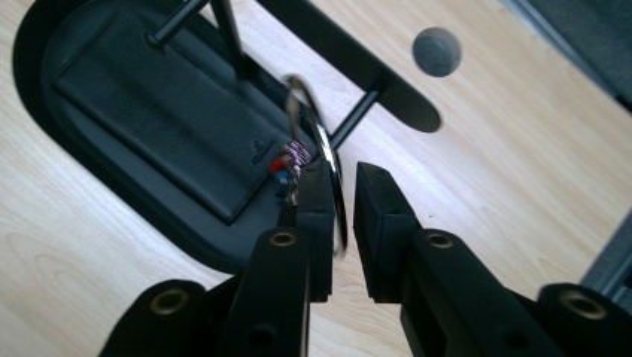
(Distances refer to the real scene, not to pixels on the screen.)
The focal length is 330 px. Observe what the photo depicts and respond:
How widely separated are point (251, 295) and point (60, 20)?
34.2cm

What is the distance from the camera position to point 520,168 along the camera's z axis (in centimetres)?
31.4

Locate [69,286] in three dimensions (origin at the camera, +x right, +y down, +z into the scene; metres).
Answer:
(-0.209, 0.092, 0.273)

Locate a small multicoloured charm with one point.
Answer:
(288, 164)

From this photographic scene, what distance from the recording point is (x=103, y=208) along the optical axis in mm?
278

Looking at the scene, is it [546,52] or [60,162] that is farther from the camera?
[546,52]

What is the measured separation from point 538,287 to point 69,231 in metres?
0.432

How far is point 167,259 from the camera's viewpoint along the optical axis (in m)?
0.281

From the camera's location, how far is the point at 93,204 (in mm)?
278

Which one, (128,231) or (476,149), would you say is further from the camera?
(476,149)

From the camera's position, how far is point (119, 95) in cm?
27.5

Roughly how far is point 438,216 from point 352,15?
0.679 ft

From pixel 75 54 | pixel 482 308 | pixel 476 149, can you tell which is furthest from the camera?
pixel 476 149

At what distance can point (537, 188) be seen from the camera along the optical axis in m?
0.315

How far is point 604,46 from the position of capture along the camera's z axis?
105.8cm

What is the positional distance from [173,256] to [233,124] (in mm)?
127

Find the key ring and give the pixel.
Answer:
[328, 159]

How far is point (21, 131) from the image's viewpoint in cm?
27.5

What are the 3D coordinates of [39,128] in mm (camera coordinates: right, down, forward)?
(-237, -43, 276)
